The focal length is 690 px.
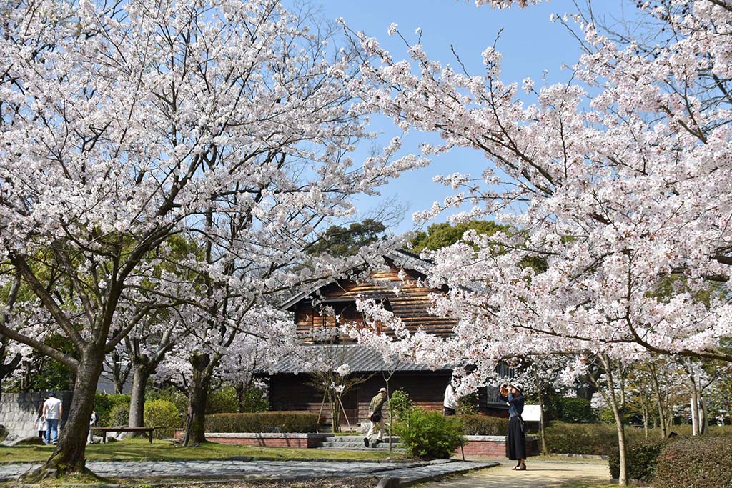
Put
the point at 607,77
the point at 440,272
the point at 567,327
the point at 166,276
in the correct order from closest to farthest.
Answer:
the point at 567,327 → the point at 607,77 → the point at 440,272 → the point at 166,276

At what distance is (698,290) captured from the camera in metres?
7.74

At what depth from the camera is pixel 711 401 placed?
84.7 feet

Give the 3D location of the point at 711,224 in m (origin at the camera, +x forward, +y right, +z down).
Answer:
(7.11, 3.56, -0.20)

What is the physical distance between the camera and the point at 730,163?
5.97 meters

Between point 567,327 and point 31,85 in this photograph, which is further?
point 31,85

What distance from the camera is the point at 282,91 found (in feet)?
37.5

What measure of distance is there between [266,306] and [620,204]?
19024 mm

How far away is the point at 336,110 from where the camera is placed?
12.1m

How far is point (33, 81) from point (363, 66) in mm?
5753

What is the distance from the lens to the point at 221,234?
12047mm

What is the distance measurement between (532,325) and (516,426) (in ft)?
31.9

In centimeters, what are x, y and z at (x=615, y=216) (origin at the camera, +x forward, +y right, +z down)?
(661, 238, -26)

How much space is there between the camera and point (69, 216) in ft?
32.4

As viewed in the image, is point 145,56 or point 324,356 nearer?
point 145,56

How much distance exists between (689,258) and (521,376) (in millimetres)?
21726

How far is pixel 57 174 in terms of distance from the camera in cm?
1073

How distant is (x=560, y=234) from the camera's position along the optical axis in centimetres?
865

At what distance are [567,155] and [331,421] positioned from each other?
69.7ft

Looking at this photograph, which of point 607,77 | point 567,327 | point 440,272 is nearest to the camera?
point 567,327

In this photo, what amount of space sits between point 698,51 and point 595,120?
64.6 inches

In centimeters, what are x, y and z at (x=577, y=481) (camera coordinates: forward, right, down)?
(1284, 393, 441)

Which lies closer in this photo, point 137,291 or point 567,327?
point 567,327
